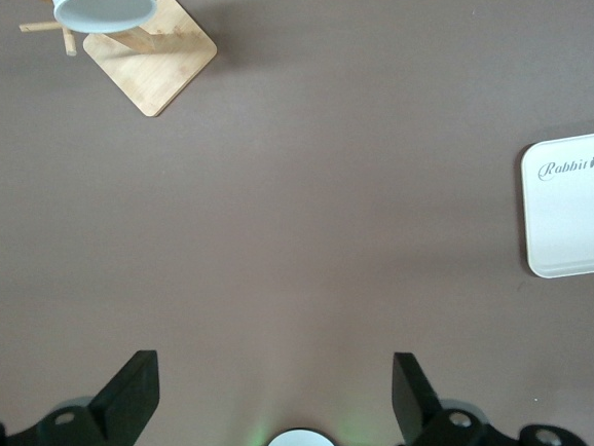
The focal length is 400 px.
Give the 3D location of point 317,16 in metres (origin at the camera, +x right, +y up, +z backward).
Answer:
(0.031, 0.315, -0.606)

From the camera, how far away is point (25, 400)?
0.77 metres

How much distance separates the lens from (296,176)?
0.65 meters

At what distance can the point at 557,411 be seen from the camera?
68.9 centimetres

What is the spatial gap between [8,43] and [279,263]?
57.0 centimetres

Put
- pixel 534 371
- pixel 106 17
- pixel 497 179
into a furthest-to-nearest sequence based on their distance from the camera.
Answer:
pixel 534 371 > pixel 497 179 > pixel 106 17

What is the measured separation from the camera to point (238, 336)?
70.8 centimetres

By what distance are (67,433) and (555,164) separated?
0.71 meters

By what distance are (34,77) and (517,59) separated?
769 millimetres

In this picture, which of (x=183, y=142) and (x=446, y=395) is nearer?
(x=183, y=142)

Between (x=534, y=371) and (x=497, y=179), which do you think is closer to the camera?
(x=497, y=179)

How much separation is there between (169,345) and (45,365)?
24.8 cm

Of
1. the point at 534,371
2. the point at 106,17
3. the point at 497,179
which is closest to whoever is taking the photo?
the point at 106,17

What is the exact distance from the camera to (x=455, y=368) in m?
0.69

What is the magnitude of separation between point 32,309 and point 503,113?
0.88m

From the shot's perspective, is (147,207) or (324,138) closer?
(324,138)

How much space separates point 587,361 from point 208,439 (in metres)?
0.69

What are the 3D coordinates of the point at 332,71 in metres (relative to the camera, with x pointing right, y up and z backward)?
(0.055, 0.236, -0.618)

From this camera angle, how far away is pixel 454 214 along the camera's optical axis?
0.64m

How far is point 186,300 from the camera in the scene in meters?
0.70

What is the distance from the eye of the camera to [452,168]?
0.63m

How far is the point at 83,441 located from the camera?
93 millimetres

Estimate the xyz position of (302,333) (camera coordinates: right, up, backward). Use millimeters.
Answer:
(10, -194, -698)
